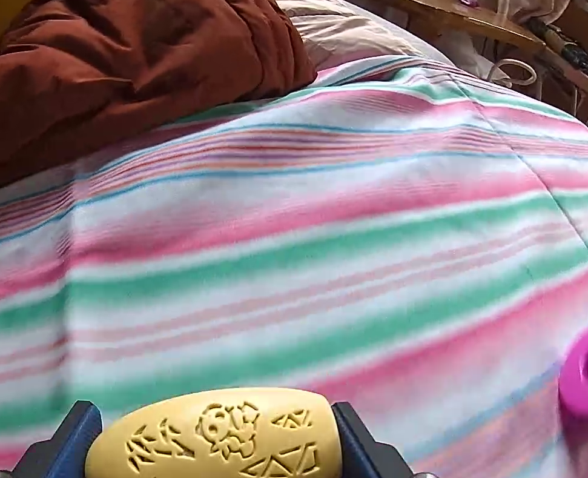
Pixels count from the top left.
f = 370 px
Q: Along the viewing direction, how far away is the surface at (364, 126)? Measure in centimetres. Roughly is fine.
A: Roughly 24 centimetres.
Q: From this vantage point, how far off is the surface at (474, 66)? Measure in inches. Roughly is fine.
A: Roughly 29 inches.
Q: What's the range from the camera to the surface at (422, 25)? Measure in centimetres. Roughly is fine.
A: Roughly 62 centimetres.
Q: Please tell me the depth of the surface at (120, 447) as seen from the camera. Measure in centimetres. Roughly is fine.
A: Roughly 8 centimetres.
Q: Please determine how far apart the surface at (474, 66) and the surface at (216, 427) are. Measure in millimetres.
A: Roughly 934 millimetres.
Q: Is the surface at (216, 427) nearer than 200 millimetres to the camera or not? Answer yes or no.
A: Yes.
